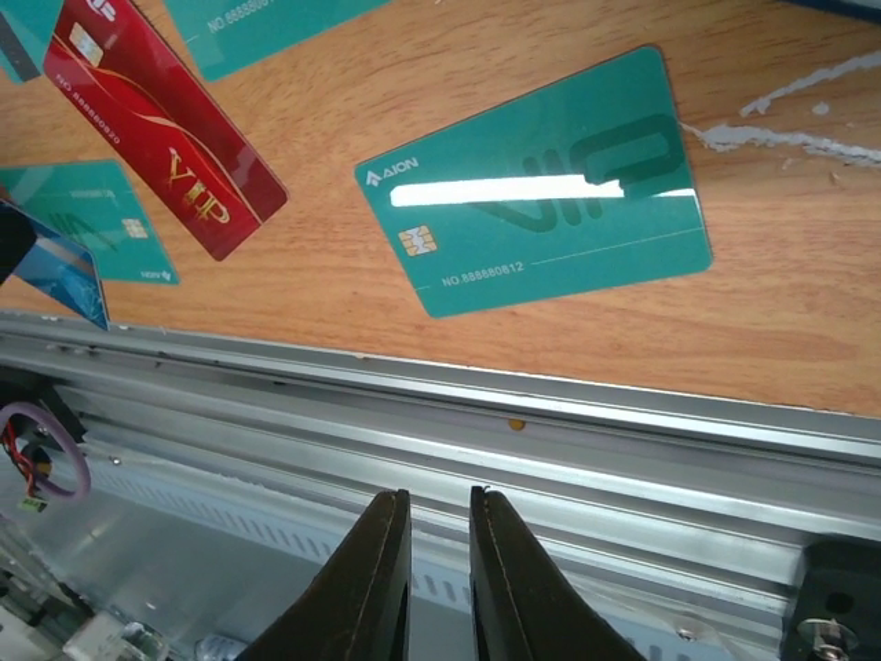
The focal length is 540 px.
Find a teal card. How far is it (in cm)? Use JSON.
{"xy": [555, 193], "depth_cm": 13.5}
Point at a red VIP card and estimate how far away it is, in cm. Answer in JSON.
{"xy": [112, 65], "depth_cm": 17.0}
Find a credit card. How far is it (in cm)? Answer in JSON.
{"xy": [227, 35], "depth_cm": 14.6}
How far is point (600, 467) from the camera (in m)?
0.187
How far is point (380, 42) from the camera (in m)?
0.131
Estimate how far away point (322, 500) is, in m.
0.281
